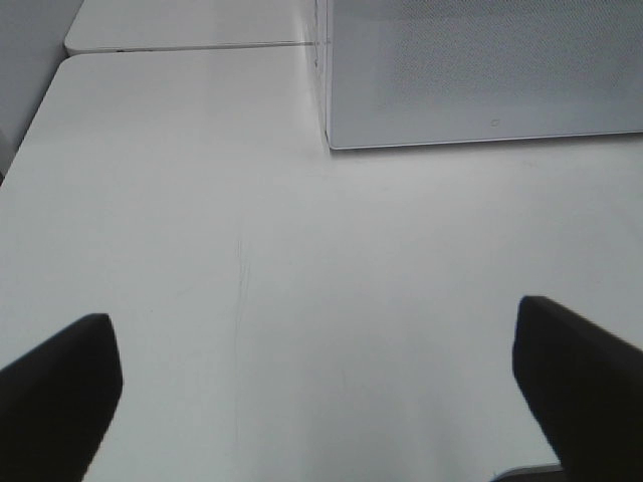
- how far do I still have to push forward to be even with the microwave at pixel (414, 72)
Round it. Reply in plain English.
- The forward offset of the microwave at pixel (414, 72) from the gripper's fingertips along the gripper's axis is 15 inches.
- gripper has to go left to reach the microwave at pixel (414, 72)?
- No.
